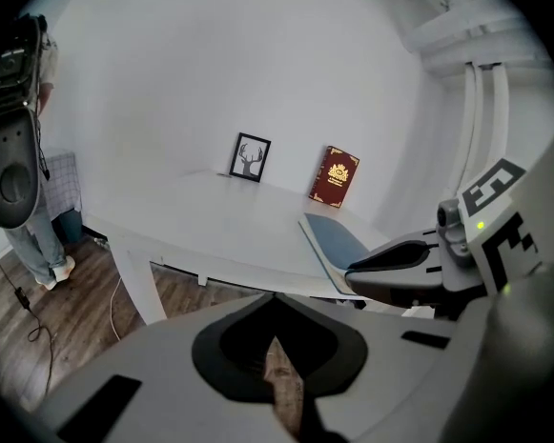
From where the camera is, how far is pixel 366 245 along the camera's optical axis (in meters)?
0.359

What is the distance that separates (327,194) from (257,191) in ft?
1.255

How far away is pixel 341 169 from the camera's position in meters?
0.649

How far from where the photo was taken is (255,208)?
0.343 metres

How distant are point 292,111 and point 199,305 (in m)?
1.131

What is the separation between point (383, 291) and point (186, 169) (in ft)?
2.653

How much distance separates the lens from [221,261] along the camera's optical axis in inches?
6.19

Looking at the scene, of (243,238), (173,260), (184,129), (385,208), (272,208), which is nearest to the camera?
(173,260)

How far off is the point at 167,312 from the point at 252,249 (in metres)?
0.809

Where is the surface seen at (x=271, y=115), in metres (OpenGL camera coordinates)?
(-0.021, 0.477, -0.558)

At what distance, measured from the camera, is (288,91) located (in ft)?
1.689

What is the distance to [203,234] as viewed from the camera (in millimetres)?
185

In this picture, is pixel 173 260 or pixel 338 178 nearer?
pixel 173 260

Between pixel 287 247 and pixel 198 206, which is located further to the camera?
pixel 198 206

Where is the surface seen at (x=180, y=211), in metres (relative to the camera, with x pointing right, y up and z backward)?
(-0.164, 0.016, -0.216)

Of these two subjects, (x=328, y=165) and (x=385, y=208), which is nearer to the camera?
(x=328, y=165)

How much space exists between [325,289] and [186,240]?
19.9 centimetres

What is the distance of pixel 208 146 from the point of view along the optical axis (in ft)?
1.910

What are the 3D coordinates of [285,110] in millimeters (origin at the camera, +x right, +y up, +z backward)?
(44, 501, -554)

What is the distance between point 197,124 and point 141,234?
0.646 metres

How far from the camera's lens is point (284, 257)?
0.664 ft

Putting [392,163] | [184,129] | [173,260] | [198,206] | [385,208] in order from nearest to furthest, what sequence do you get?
1. [173,260]
2. [198,206]
3. [184,129]
4. [392,163]
5. [385,208]

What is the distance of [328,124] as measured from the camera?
59.2 cm
